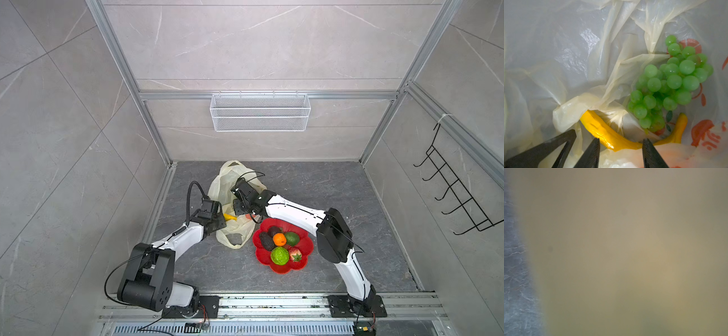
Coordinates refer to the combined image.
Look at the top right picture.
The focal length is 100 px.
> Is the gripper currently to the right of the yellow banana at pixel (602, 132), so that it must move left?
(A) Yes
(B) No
A
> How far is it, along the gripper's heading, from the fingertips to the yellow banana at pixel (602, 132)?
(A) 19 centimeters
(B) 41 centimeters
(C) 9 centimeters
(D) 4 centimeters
D
